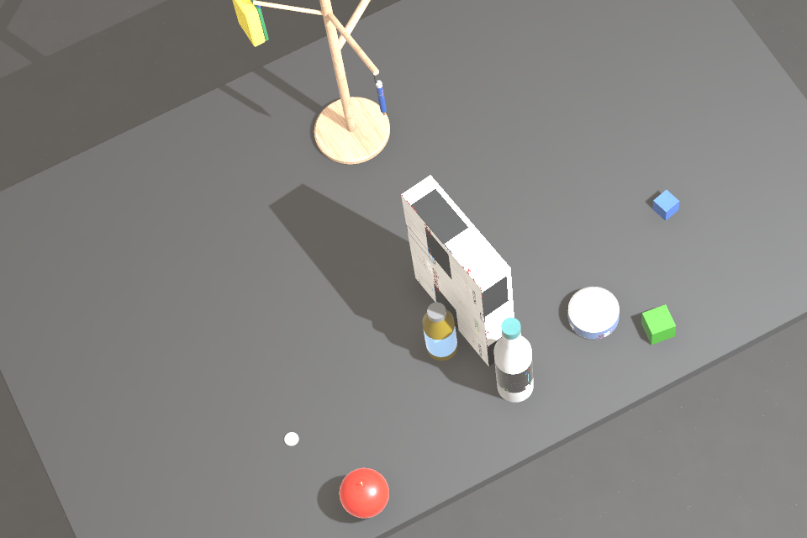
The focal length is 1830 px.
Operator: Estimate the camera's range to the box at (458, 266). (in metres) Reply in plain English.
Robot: The distance from the camera to the box at (458, 266) is 2.82 m.
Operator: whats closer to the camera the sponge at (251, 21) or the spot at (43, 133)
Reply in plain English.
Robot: Looking at the sponge at (251, 21) and the spot at (43, 133), the camera sits closer to the sponge at (251, 21).
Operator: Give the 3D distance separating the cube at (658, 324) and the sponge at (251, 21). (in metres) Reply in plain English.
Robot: Straight-line distance, the cube at (658, 324) to the sponge at (251, 21): 0.83 m.
